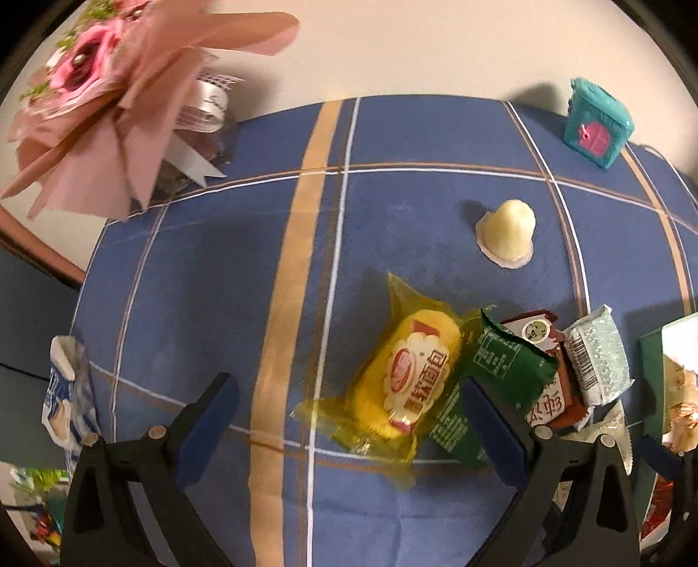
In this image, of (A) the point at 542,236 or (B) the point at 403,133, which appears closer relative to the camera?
(A) the point at 542,236

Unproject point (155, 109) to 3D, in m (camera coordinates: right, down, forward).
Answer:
(-0.144, -0.143, 0.123)

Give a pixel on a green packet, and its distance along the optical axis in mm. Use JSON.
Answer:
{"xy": [501, 375], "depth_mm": 108}

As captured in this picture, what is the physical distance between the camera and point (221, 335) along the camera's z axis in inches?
7.57

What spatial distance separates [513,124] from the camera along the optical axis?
0.709ft

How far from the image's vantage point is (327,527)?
0.130m

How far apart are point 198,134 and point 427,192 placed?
9.45 inches

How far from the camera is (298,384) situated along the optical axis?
0.554 feet

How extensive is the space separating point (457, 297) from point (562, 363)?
84 millimetres

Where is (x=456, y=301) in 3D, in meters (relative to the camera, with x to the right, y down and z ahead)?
(0.072, 0.001, 0.168)

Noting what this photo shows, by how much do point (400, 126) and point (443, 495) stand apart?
32.5 centimetres

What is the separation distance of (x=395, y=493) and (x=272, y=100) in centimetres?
44.0

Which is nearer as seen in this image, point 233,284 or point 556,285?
point 556,285

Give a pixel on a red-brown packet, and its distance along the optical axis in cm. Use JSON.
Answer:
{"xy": [554, 393], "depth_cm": 11.4}

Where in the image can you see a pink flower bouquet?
[109,95]

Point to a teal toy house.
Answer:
[597, 121]

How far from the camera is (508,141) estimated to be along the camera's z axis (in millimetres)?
207

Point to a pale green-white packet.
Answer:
(597,353)

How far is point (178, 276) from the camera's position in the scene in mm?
225

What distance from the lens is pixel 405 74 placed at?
23.7 cm

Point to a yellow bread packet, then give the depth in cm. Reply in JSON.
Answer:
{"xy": [409, 380], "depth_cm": 11.2}

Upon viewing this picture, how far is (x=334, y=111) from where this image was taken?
0.270 metres

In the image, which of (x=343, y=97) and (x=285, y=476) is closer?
(x=285, y=476)
